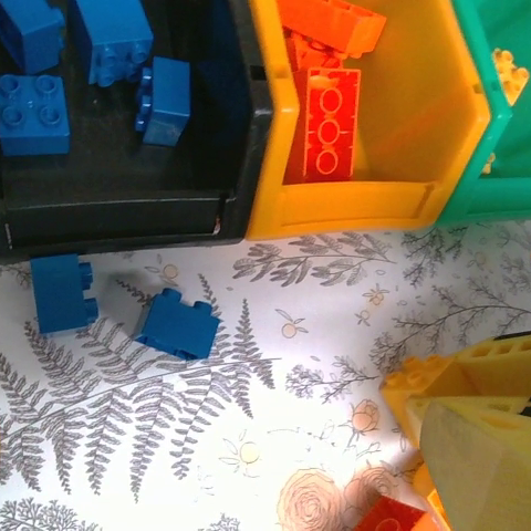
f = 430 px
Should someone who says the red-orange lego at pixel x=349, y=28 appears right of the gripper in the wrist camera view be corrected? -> no
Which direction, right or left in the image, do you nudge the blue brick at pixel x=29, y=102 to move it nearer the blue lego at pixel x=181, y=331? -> right
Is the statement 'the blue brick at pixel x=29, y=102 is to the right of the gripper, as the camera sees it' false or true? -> false
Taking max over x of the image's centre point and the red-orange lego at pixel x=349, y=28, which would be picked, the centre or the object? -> the object
